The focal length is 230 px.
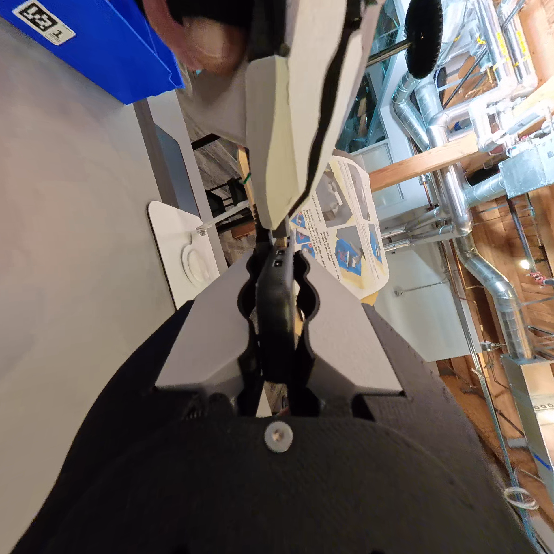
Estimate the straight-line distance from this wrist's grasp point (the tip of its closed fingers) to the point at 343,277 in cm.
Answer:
29.2

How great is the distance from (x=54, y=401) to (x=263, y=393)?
1.449ft

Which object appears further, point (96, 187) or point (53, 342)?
point (96, 187)

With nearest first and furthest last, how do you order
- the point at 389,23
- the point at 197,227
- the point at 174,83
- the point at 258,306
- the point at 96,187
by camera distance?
the point at 258,306, the point at 96,187, the point at 174,83, the point at 197,227, the point at 389,23

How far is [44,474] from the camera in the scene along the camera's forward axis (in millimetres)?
170

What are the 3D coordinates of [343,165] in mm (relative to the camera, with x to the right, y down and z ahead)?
(135, -226, 470)

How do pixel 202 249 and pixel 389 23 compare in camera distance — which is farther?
pixel 389 23

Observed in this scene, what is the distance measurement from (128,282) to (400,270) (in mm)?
4678

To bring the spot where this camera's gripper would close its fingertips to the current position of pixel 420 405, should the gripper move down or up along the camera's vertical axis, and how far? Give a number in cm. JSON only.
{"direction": "down", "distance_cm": 4.8}

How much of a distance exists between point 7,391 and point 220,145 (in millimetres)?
3922

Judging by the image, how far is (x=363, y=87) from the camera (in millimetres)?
3963

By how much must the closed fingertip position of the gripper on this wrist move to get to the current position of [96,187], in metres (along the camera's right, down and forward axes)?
(-0.219, -0.093, 0.129)

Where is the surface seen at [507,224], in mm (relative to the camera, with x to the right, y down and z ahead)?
(3162, -722, 3186)

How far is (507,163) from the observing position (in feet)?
6.256

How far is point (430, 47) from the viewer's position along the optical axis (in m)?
1.310

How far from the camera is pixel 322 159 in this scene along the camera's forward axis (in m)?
0.112

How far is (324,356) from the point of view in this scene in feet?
0.234

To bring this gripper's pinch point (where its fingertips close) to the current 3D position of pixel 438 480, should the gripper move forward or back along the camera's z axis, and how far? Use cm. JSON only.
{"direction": "back", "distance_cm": 10.9}

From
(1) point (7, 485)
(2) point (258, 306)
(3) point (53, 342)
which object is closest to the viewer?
(2) point (258, 306)

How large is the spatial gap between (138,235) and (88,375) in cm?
18.6

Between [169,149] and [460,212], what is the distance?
3033 mm

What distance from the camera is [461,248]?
3.049m

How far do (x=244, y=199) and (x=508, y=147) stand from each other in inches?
89.65

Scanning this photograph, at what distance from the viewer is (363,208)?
502 mm

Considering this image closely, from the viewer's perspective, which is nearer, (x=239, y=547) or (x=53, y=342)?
(x=239, y=547)

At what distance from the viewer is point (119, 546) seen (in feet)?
0.120

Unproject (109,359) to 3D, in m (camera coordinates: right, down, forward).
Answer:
(-0.172, 0.085, 0.238)
